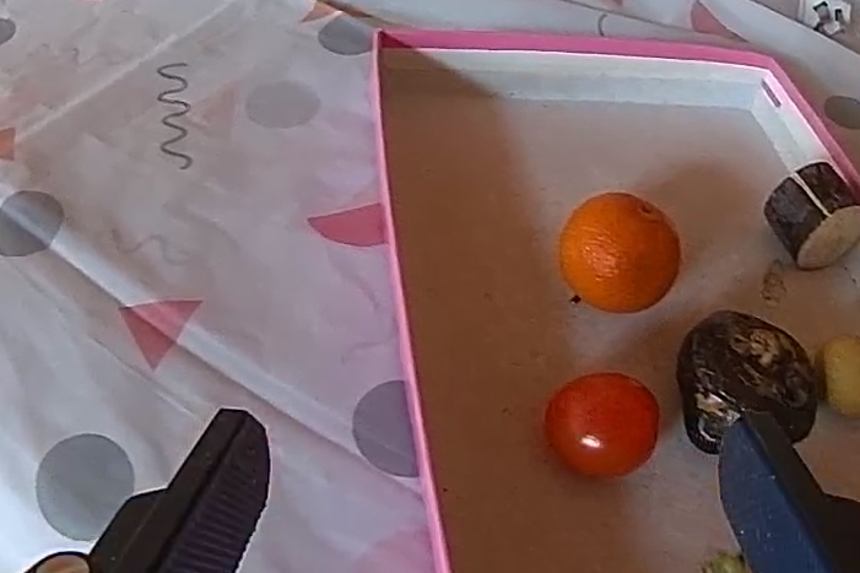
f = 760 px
With x counting up from the image's left edge, would assigning the dark fruit at pixel x=740, y=368's x to the tomato at pixel x=604, y=423 by mistake give an x that is too large or too small? too large
If this photo were printed on thin paper and held up to a light, would the tomato at pixel x=604, y=423 look to the left or right of the dark fruit at pixel x=740, y=368 when seen from the front? left
